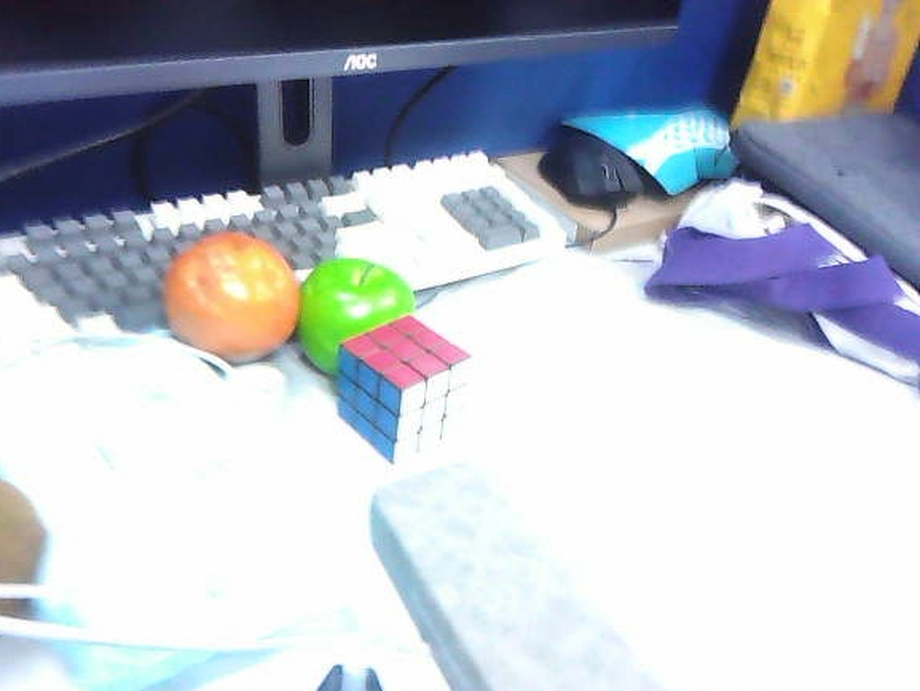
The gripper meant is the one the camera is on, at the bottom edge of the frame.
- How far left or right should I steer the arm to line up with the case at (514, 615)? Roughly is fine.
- 5 cm to the right.
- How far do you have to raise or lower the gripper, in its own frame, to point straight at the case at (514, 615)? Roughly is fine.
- 16 cm down.
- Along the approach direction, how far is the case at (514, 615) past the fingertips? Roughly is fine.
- 16 cm.
